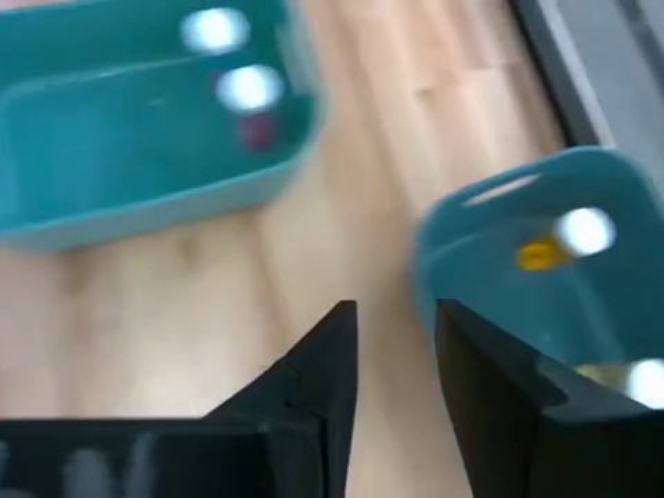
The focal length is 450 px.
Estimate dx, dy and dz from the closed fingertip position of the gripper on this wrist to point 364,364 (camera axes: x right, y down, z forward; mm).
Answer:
(2, 53, 166)

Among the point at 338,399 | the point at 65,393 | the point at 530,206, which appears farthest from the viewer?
the point at 530,206

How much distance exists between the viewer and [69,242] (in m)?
0.24

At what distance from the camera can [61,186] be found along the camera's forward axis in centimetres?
28.9

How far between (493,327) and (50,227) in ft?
0.67

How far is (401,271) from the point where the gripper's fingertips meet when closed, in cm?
18.3

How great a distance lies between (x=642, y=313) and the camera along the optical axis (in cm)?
26.2

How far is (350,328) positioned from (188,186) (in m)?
0.23

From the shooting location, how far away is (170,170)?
0.967ft

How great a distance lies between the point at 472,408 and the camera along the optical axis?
0.09 m

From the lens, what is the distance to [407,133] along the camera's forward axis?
31.3 cm

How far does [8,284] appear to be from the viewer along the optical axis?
274 mm

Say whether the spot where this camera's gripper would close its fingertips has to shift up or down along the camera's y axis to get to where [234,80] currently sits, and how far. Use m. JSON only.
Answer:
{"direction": "up", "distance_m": 0.108}

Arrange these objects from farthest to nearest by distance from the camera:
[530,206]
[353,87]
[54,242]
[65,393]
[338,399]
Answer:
[353,87]
[530,206]
[65,393]
[54,242]
[338,399]

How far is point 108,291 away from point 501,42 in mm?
328

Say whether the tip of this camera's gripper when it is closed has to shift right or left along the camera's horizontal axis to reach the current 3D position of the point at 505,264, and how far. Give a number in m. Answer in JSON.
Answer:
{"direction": "right", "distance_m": 0.098}

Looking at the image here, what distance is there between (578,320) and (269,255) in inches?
8.14

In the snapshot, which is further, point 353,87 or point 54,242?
point 353,87

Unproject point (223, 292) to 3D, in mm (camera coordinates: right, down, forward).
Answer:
(-66, 26, 280)

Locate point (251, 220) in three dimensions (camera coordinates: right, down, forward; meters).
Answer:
(-0.051, -0.018, 0.292)

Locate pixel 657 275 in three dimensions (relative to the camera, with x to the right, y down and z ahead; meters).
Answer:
(0.188, 0.016, 0.244)

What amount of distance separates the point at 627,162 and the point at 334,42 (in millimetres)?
213

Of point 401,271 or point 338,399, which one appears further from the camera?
point 401,271

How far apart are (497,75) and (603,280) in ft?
0.55

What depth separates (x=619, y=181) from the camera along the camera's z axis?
24.6 centimetres

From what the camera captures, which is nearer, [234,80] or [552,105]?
[234,80]

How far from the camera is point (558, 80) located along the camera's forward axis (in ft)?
1.06
